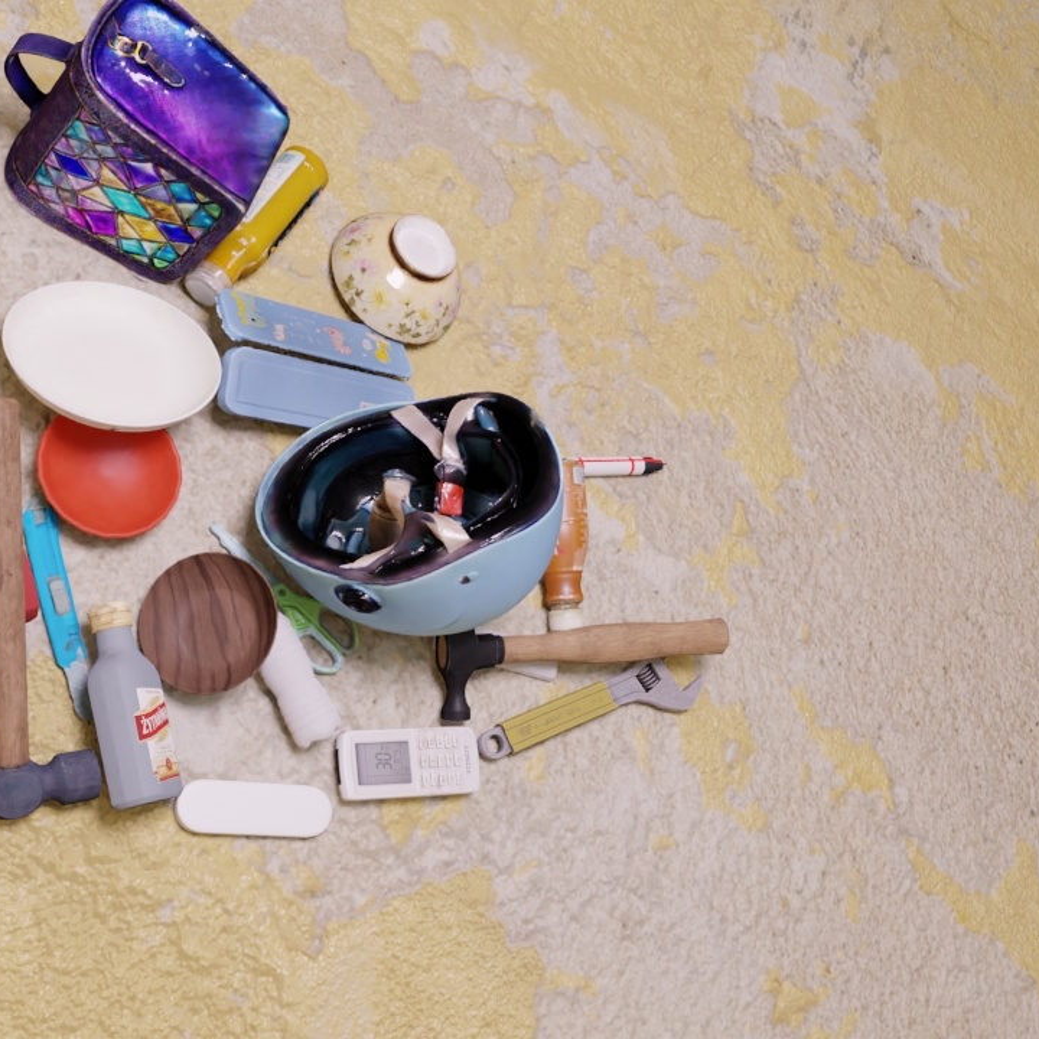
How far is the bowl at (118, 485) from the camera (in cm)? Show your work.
Edges: (36, 476), (182, 476)
True size across the line of sight ≈ 12.3 cm
Apparent size = 182 - 36 = 146 px
Focal length ≈ 1320 px
Distance = focal length × true size / apparent size = 1320 × 12.3 / 146 = 111.2 cm
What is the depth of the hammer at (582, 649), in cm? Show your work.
Edges: (435, 662), (728, 646)
True size across the line of sight ≈ 27.8 cm
Apparent size = √((728 - 435)² + (662 - 646)²) = 293 px
Distance = focal length × true size / apparent size = 1320 × 27.8 / 293 = 125.2 cm
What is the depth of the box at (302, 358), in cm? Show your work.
Edges: (216, 312), (412, 368)
True size across the line of sight ≈ 18.8 cm
Apparent size = √((412 - 216)² + (368 - 312)²) = 204 px
Distance = focal length × true size / apparent size = 1320 × 18.8 / 204 = 121.6 cm
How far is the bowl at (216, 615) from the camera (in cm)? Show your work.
Edges: (207, 552), (207, 694)
True size across the line of sight ≈ 11.9 cm
Apparent size = 694 - 552 = 142 px
Distance = focal length × true size / apparent size = 1320 × 11.9 / 142 = 110.6 cm
